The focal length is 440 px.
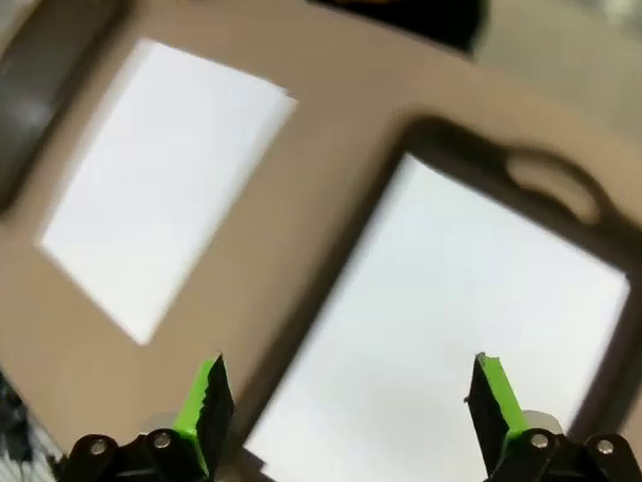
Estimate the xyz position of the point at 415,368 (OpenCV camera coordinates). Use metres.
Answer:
(0.077, 0.105, 0.348)

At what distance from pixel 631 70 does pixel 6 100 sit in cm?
177.6

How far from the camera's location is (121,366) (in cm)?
41.9

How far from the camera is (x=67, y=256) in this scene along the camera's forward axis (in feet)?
1.533

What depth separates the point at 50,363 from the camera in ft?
1.455

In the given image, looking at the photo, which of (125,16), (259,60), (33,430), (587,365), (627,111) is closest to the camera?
(587,365)

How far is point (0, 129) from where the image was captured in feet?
1.840

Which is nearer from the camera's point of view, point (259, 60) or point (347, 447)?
point (347, 447)

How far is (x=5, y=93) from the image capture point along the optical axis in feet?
1.913

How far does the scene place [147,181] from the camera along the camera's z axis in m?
0.458

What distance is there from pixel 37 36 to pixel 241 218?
0.564m

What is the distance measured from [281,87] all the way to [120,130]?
20.9cm

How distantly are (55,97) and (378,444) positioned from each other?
604mm

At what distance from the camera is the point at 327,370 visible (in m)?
0.365

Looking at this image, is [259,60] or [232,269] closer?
[232,269]

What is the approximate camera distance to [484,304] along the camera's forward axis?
0.345 meters

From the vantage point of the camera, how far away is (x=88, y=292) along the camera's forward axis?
448 millimetres

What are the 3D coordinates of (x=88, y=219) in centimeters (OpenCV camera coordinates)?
(-27.3, -2.4, 47.0)

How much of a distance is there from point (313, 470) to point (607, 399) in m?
0.259

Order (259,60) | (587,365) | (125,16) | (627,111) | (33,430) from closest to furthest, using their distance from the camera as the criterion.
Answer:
(587,365)
(259,60)
(125,16)
(33,430)
(627,111)

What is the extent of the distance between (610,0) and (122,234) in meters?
1.830

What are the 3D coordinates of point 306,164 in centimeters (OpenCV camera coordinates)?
(-1.4, -7.2, 41.5)

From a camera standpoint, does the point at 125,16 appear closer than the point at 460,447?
No
